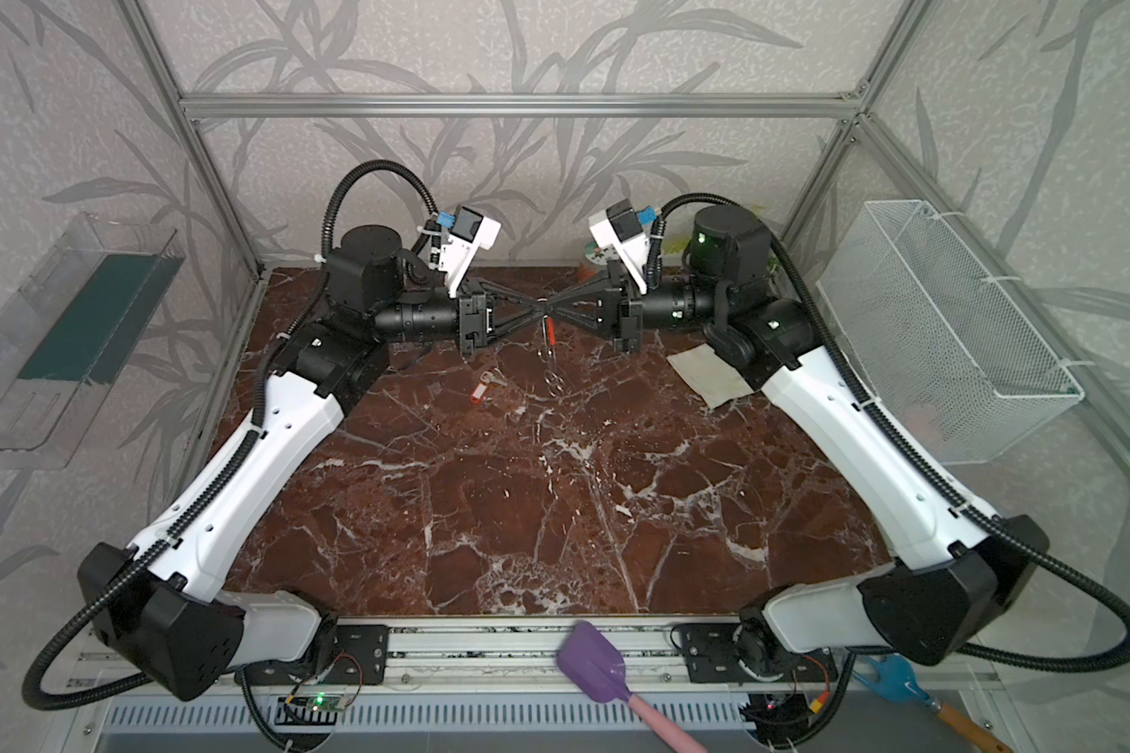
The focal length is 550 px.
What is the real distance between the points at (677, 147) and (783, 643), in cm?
83.1
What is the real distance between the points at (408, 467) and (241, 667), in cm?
35.0
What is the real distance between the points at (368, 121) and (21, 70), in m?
0.496
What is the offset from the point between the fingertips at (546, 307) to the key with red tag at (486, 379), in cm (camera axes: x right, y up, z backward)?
-7.1, -13.4, -43.7
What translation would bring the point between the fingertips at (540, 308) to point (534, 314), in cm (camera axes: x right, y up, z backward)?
-0.7, -0.7, 0.9
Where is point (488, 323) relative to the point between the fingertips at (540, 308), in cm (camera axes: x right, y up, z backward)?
-5.8, -1.6, 2.4
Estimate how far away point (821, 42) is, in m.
0.910
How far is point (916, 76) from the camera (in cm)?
88.2
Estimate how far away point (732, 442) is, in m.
0.964
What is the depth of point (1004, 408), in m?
0.613
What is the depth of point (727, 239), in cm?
51.3
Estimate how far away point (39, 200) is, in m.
0.695
